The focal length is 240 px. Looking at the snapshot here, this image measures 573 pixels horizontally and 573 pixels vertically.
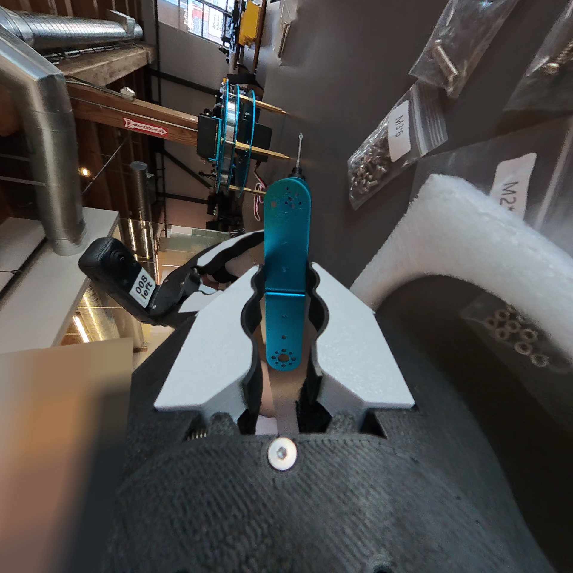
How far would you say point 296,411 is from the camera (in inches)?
8.70

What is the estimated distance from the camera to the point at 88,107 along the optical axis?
260.2 centimetres

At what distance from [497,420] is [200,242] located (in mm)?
4052

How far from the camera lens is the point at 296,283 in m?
0.143

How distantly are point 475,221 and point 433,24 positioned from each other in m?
0.106

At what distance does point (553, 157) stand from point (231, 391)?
0.368ft

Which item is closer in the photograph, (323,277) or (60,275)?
(323,277)

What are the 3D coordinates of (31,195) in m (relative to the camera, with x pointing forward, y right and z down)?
(2.871, -3.049, -1.082)

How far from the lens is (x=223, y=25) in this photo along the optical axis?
4.887m

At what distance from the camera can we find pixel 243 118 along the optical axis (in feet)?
0.853

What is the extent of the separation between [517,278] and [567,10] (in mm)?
74

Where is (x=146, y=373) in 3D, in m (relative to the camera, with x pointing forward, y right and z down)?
(0.072, -0.042, 0.026)

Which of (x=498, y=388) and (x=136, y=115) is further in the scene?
(x=136, y=115)

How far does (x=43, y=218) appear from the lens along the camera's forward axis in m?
2.526

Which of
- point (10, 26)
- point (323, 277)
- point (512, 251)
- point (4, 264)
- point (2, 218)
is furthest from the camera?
point (2, 218)

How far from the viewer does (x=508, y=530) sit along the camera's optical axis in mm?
43

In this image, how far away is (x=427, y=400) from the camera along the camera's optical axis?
2.54 inches

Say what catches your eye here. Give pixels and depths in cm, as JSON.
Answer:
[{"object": "blue U-shaped metal bracket", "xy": [286, 245], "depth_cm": 13.4}]
